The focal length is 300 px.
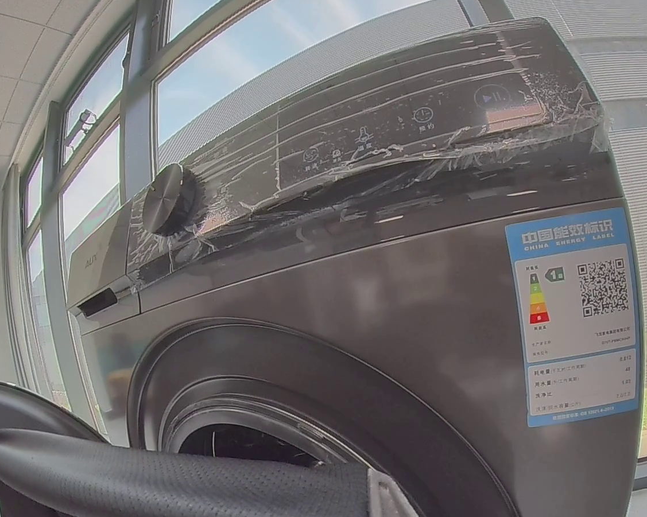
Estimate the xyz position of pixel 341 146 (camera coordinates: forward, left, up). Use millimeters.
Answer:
(172, -10, 66)

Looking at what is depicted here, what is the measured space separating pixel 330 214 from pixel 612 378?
0.601 feet

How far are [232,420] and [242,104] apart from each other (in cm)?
124.2

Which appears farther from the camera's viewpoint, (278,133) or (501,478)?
(278,133)

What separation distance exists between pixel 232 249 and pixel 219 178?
57 millimetres

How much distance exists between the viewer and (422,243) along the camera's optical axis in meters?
0.154

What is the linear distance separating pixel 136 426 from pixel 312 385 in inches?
11.04

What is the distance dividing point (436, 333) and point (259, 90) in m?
1.254

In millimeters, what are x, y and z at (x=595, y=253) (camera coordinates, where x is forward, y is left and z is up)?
(115, -135, 9)

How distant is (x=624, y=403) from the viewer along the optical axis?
98mm

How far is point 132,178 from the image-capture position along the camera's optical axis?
129.2 cm

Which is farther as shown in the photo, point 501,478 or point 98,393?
point 98,393

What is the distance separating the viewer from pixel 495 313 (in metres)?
0.136

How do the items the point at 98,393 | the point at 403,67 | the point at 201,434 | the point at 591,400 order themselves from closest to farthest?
the point at 591,400
the point at 403,67
the point at 201,434
the point at 98,393

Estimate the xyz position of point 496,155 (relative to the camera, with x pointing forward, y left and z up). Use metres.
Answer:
(0.133, -0.084, 0.055)

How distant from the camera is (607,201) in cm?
11.3

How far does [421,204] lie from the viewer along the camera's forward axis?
0.154m

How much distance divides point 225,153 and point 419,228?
0.158 m

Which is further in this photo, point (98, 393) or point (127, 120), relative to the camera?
point (127, 120)

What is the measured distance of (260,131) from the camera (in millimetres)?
212

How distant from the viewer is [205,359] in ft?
0.785

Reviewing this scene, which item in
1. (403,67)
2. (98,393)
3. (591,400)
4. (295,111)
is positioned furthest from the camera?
(98,393)

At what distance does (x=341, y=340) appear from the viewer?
0.573ft
